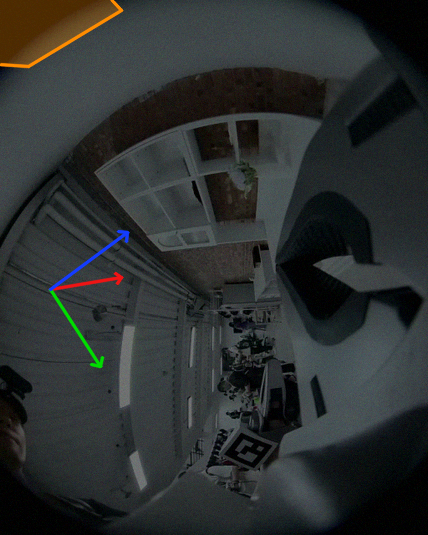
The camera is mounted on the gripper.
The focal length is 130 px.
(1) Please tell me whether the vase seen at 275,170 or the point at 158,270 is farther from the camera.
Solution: The point at 158,270 lies farther out.
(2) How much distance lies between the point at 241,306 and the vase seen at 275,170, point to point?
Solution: It comes to 2.87 meters.
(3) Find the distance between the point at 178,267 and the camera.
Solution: 2.44 meters from the camera.
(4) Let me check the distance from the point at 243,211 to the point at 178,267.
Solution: That's roughly 1.69 meters.
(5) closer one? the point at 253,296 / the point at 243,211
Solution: The point at 243,211 is closer.
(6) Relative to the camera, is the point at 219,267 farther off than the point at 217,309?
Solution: no
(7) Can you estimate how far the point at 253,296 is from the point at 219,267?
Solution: Straight line: 1.14 meters.
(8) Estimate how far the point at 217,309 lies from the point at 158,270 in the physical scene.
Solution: approx 1.90 meters
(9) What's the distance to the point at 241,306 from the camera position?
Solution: Somewhere near 2.93 meters.
